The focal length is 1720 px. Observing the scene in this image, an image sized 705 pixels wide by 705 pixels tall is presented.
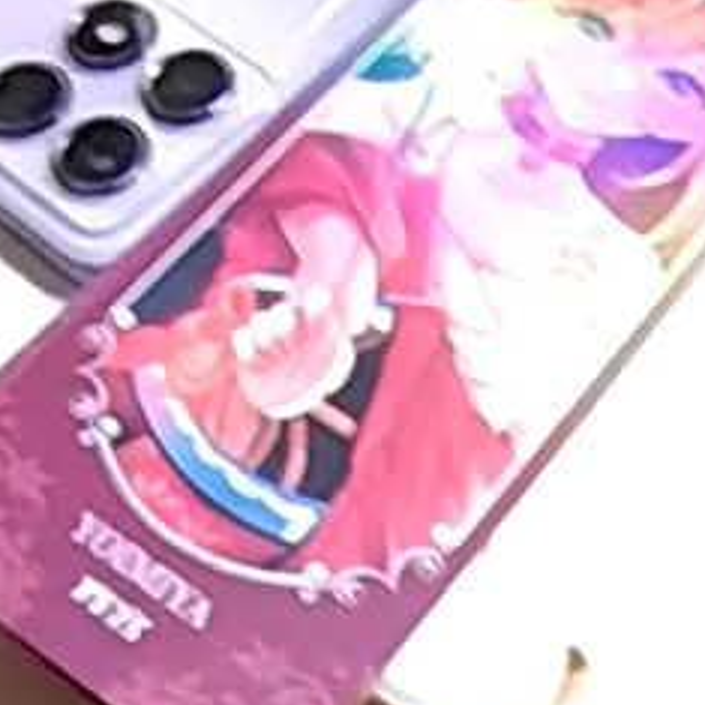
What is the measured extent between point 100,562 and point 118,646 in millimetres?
13

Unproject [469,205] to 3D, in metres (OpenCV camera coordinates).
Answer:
(0.018, -0.023, 0.267)

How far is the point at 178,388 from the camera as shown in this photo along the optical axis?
9.98 inches

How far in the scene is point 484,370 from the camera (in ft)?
0.832

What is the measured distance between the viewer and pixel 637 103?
276 millimetres

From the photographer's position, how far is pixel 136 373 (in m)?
0.253

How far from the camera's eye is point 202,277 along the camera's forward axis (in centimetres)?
26.3

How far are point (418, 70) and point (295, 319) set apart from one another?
51 millimetres

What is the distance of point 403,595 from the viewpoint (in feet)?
0.770

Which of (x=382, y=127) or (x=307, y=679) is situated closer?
(x=307, y=679)

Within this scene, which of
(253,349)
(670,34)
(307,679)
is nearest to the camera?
(307,679)

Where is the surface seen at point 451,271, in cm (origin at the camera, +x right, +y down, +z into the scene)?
(1.5, -1.2, 26.1)

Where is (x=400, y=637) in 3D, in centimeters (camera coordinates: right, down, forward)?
(0.6, 3.8, 23.2)

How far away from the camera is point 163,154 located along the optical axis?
10.75 inches

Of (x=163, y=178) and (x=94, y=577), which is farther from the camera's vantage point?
(x=163, y=178)

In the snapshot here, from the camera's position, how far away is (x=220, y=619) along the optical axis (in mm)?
234

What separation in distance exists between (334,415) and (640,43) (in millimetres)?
85

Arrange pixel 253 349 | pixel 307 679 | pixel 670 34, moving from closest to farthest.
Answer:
1. pixel 307 679
2. pixel 253 349
3. pixel 670 34

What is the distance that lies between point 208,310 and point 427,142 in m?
0.046

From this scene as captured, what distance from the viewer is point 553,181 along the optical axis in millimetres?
270

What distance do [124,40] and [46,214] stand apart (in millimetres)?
36

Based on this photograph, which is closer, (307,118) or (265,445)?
(265,445)
